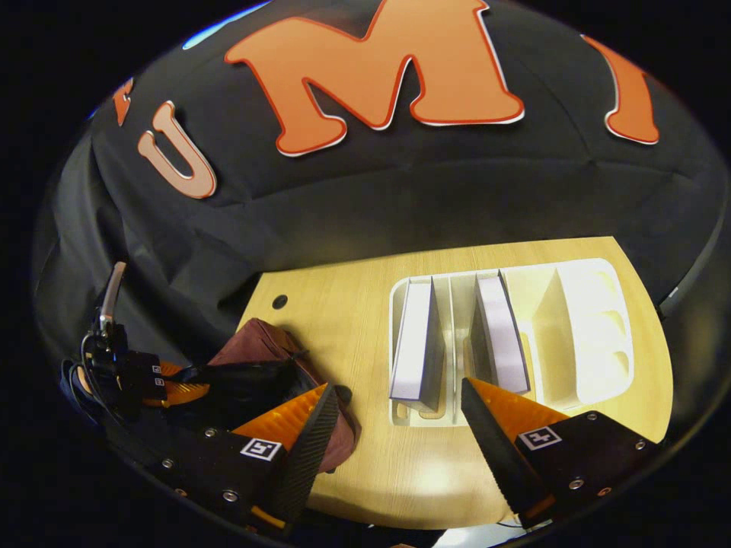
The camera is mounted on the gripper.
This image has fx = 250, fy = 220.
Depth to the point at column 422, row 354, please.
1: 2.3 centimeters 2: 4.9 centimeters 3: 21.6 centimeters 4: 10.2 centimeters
3: 21.6 centimeters
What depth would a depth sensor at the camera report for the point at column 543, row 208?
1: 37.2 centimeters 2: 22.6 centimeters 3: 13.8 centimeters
1: 37.2 centimeters
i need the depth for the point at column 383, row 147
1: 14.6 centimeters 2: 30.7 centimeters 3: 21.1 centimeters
2: 30.7 centimeters
